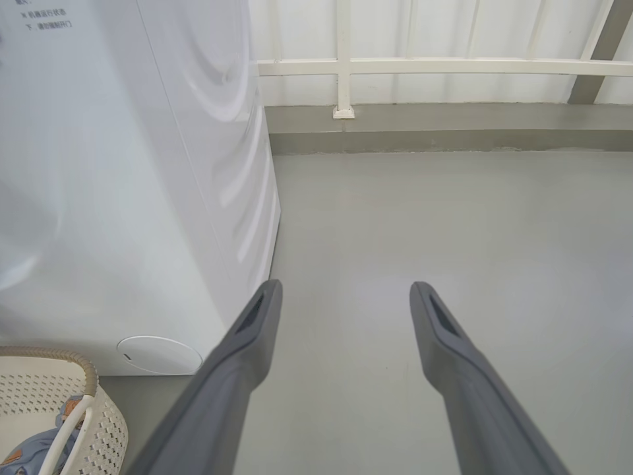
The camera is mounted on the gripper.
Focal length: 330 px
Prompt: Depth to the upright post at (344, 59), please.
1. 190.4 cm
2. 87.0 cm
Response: 2. 87.0 cm

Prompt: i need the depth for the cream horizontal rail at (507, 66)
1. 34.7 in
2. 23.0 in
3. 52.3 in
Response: 1. 34.7 in

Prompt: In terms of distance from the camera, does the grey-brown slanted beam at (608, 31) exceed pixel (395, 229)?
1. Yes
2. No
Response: 1. Yes

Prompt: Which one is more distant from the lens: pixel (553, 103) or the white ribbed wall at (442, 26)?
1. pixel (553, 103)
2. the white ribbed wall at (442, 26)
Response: 1. pixel (553, 103)

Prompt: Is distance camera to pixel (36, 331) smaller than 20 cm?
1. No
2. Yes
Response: 1. No

